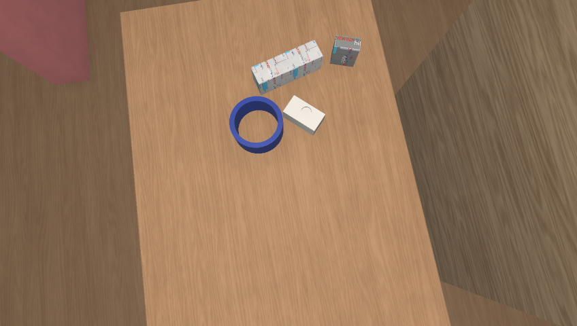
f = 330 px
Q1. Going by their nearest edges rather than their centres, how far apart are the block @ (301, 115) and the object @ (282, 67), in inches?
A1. 1.5

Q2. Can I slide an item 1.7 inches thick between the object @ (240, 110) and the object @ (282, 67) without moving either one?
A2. no

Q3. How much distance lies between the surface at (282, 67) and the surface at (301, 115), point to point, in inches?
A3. 3.6

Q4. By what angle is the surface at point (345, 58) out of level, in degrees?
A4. 90

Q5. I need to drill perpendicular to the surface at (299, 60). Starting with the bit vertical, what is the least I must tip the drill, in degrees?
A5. 0

